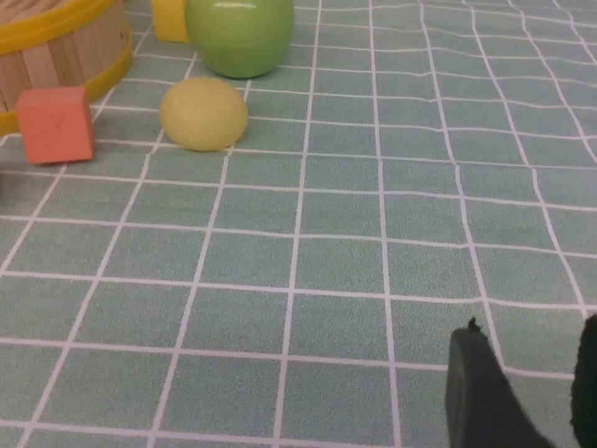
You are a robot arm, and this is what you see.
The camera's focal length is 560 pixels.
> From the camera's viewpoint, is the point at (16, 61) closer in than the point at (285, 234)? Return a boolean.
false
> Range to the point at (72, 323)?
Close to 273 millimeters.
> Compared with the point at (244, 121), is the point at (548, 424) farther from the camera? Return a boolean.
false
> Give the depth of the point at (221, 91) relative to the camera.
The camera is 368 millimeters from the point at (221, 91).
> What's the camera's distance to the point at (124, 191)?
Roughly 355 millimeters.
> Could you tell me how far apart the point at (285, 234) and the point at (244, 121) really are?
109 millimeters or so.
